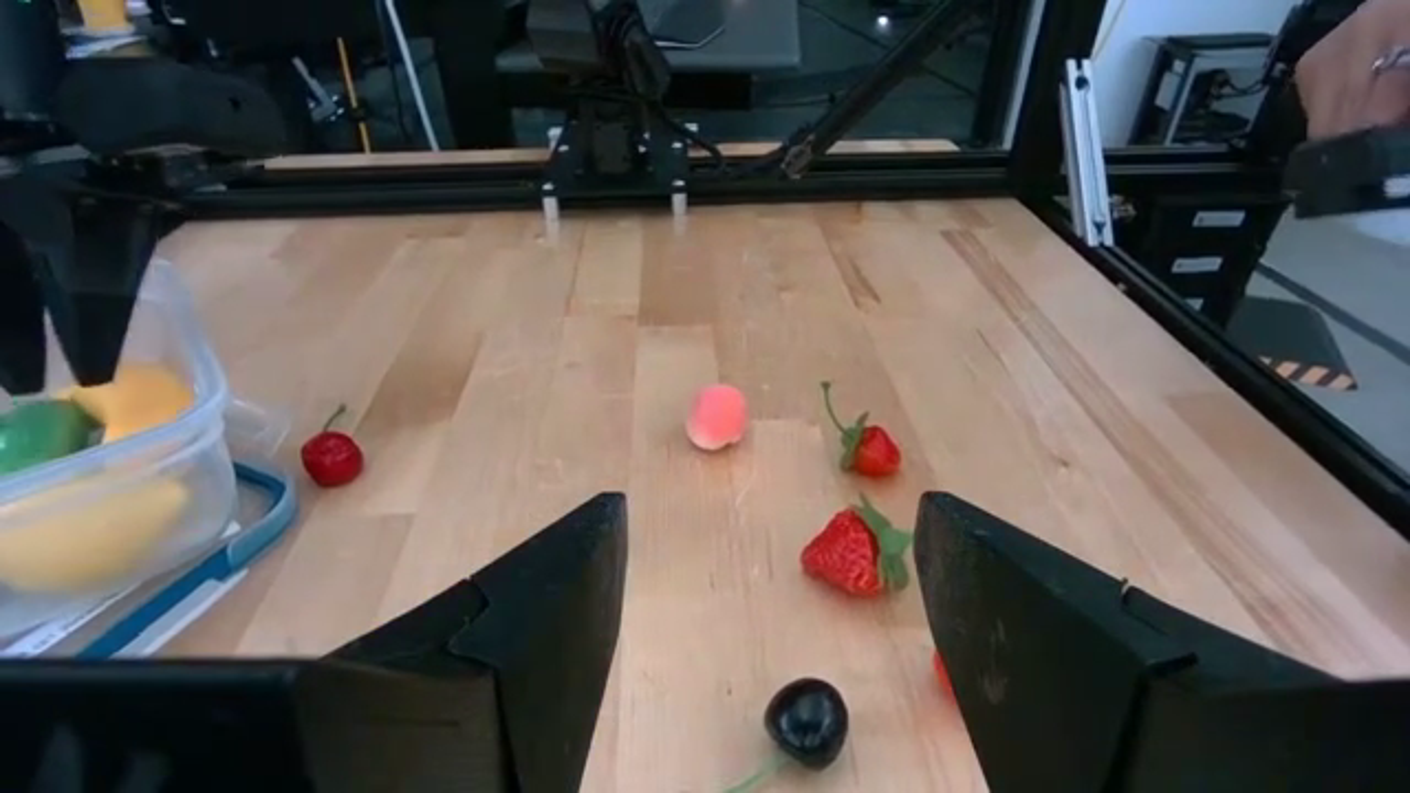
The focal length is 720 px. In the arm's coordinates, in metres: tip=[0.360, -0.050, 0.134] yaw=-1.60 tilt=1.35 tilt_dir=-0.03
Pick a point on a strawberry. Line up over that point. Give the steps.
Strawberry: pixel (844, 549)
Spot straight below the gripper: below the picture
Gap right in the picture ≈ 0.039 m
Gap up in the picture ≈ 0.116 m
Picture right, in the arm's axes = (cos(yaw), sin(yaw)) = (cos(-1.60), sin(-1.60)) = (-0.029, -1.000)
Picture up, in the arm's axes = (-sin(yaw), cos(yaw)) = (1.000, -0.029)
Move = gap right × picture right + gap up × picture up = 0.039 × (-0.029, -1.000) + 0.116 × (1.000, -0.029) = (0.115, -0.042) m
Target = tip + move = (0.360, -0.050) + (0.115, -0.042) = (0.475, -0.092) m
Distance to move = √(0.115² + (-0.042)²) = 0.122 m
Lined up to begin with (within 0.02 m)? 0.122 ≥ 0.02, so no
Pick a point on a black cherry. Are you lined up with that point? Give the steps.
Black cherry: pixel (805, 721)
Spot straight below the gripper: below the picture
Gap right in the picture ≈ 0.018 m
Gap up in the picture ≈ 0.047 m
Picture right, in the arm's axes = (cos(yaw), sin(yaw)) = (cos(-1.60), sin(-1.60)) = (-0.029, -1.000)
Picture up, in the arm's axes = (-sin(yaw), cos(yaw)) = (1.000, -0.029)
Move = gap right × picture right + gap up × picture up = 0.018 × (-0.029, -1.000) + 0.047 × (1.000, -0.029) = (0.046, -0.019) m
Target = tip + move = (0.360, -0.050) + (0.046, -0.019) = (0.406, -0.069) m
Distance to move = √(0.046² + (-0.019)²) = 0.050 m
Lined up (within 0.02 m)? 0.050 ≥ 0.02, so no
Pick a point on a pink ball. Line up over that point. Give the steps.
Pink ball: pixel (717, 415)
Spot straight below the gripper: below the picture
Gap right in the picture ≈ -0.009 m
Gap up in the picture ≈ 0.201 m
Picture right, in the arm's axes = (cos(yaw), sin(yaw)) = (cos(-1.60), sin(-1.60)) = (-0.029, -1.000)
Picture up, in the arm's axes = (-sin(yaw), cos(yaw)) = (1.000, -0.029)
Move = gap right × picture right + gap up × picture up = -0.009 × (-0.029, -1.000) + 0.201 × (1.000, -0.029) = (0.201, 0.003) m
Target = tip + move = (0.360, -0.050) + (0.201, 0.003) = (0.561, -0.047) m
Distance to move = √(0.201² + 0.003²) = 0.201 m
Lined up to begin with (within 0.02 m)? 0.201 ≥ 0.02, so no
